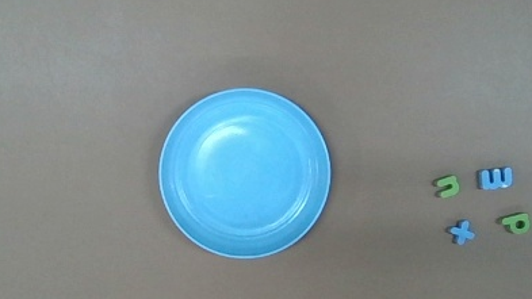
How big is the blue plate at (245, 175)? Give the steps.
Real span ≈ 20.0 cm
Opposite edges: (159, 173), (330, 173)
Span in pixels = 330 - 159 = 171 px
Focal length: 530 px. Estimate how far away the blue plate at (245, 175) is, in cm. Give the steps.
Distance from the camera = focal length * real span / span in pixels = 530 * 20.0 / 171 = 62.0 cm
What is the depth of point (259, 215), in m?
0.63
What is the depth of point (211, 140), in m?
0.62
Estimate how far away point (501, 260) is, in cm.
64.3
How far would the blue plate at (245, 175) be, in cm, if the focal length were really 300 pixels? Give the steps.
Distance from the camera = focal length * real span / span in pixels = 300 * 20.0 / 171 = 35.1 cm
